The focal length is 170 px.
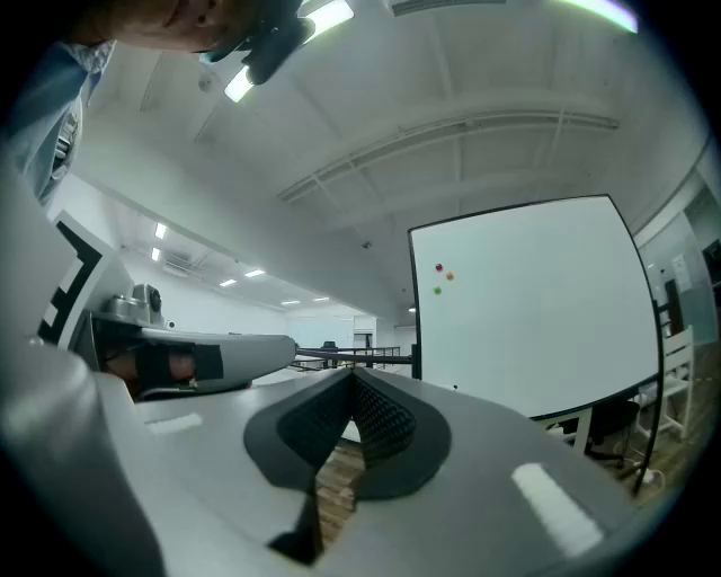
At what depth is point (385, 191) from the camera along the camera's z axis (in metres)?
2.794

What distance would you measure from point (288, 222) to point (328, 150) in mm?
1539

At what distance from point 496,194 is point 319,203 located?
11.233 ft

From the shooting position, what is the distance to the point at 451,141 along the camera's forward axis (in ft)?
5.828

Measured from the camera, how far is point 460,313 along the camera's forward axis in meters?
0.608

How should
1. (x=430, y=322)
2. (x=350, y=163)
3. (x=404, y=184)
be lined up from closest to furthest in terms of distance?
1. (x=430, y=322)
2. (x=350, y=163)
3. (x=404, y=184)

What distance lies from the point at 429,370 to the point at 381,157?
2.562m

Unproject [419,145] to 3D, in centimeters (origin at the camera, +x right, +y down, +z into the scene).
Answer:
(79.5, -187.0, 179.4)

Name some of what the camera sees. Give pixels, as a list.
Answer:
- whiteboard (531, 304)

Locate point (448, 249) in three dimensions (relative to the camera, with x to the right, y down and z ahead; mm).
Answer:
(402, -169, 702)

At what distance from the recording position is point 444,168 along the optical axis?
222.8 cm

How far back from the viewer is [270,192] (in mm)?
2622

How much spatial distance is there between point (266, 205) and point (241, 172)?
69.8 centimetres

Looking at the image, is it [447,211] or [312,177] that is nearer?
[312,177]

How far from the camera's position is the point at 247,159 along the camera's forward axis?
2.001 m

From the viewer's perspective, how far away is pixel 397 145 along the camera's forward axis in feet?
6.209

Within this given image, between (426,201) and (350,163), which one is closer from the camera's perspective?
(350,163)

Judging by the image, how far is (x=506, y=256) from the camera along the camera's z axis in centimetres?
56.3
